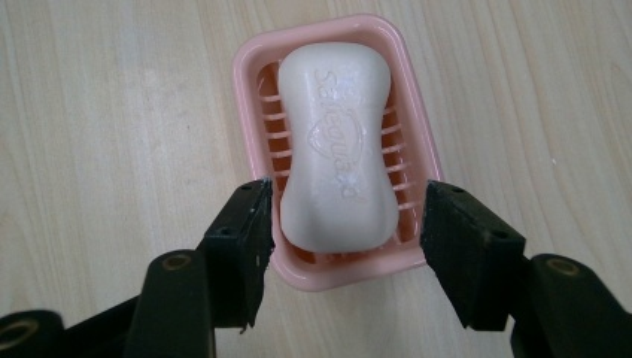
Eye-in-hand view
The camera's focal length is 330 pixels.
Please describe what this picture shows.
The picture shows a white bar of soap resting in a pink slotted dish on a light wood-grain surface, with the two black fingers of a gripper positioned on either side.
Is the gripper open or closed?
The gripper is open.
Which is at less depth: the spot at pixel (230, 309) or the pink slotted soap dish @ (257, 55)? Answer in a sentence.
The spot at pixel (230, 309) is closer.
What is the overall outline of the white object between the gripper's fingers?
An hourglass shape with rounded ends
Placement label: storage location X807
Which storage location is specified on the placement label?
X807
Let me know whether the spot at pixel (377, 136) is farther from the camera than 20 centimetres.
No.
